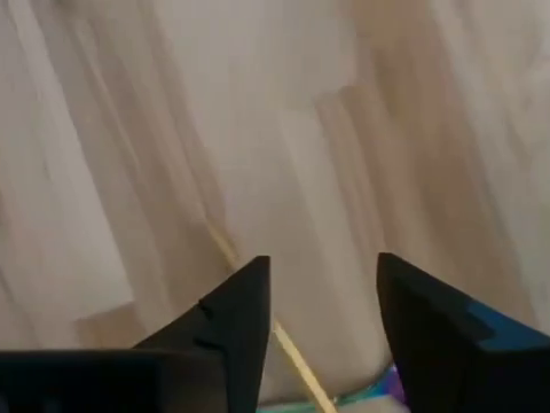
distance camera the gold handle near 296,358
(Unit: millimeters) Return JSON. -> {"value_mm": 164}
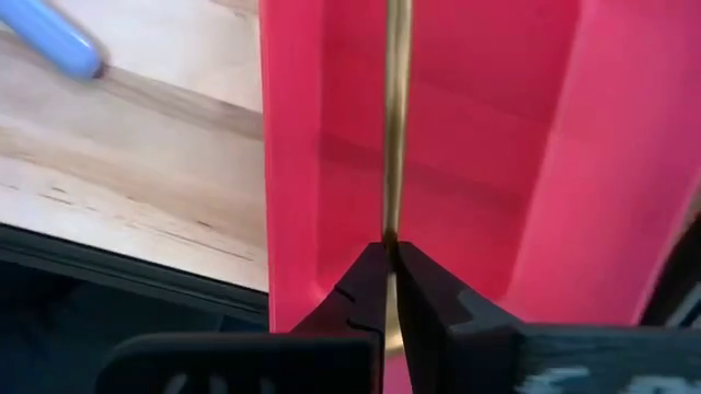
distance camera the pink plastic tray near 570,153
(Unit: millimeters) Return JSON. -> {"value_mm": 166}
